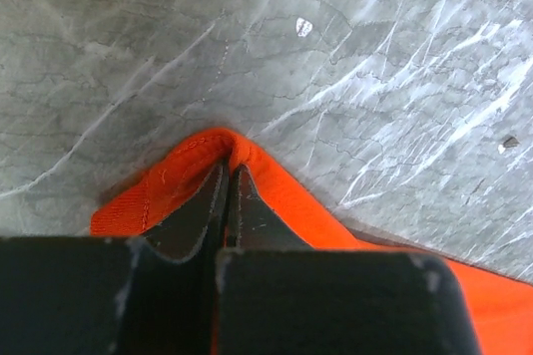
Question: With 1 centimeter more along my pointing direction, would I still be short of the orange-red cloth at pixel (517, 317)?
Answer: Yes.

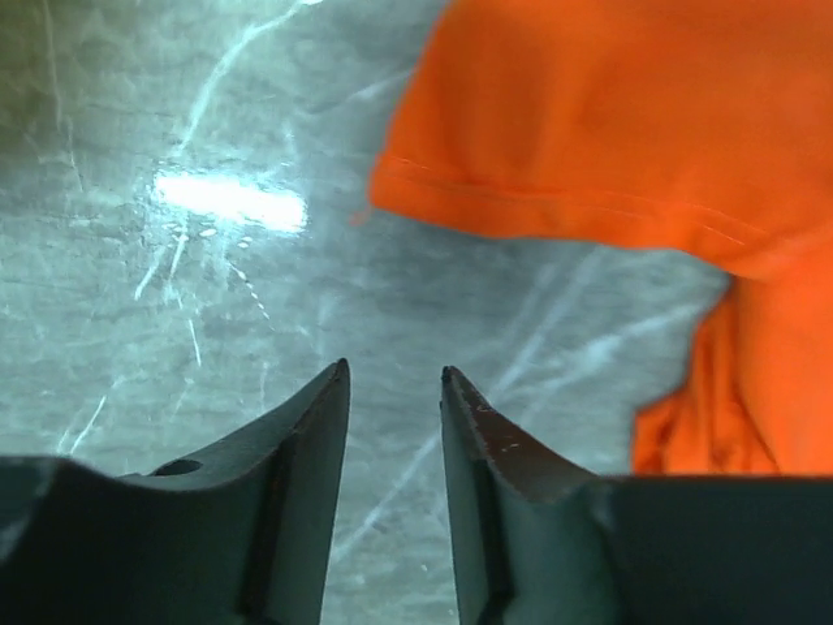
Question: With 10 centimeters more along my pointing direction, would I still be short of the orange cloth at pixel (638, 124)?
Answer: No.

